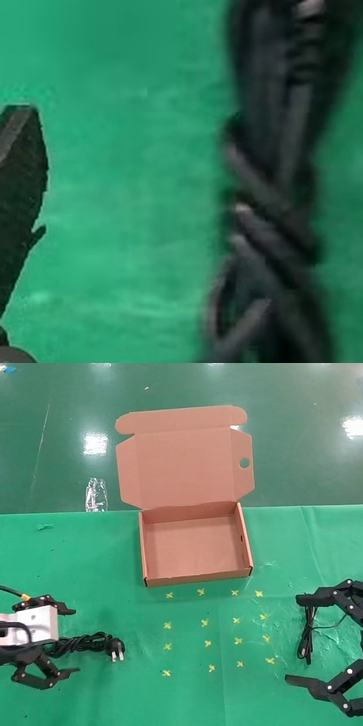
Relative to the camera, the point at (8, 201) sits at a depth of 5.5 in.
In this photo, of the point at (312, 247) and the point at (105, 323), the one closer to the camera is the point at (312, 247).
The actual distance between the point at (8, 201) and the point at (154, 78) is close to 3.4 in.
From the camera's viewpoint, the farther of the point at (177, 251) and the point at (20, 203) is the point at (177, 251).
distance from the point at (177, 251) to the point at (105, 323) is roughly 1.1 in
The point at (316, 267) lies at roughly 8.2 in from the camera.
